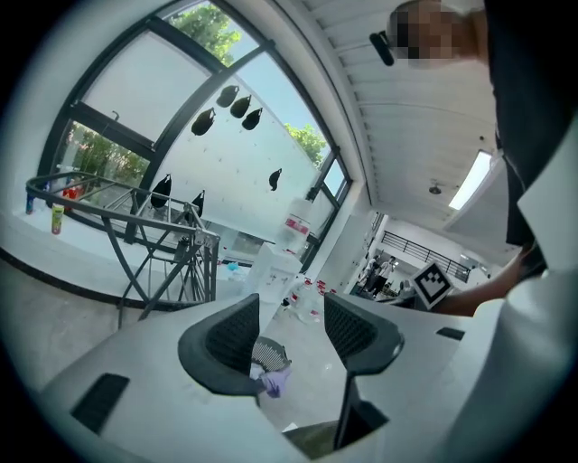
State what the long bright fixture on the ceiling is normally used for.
It is normally used to light up the room.

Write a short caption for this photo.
A fisheye view past a gripper's dark jaws shows a bright room with large windows and a person standing at the right.

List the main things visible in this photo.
A black two-jawed gripper, a metal frame, large windows, a water dispenser with a bottle, a ceiling light and a person with a blurred face are visible.

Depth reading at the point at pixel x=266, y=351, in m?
0.78

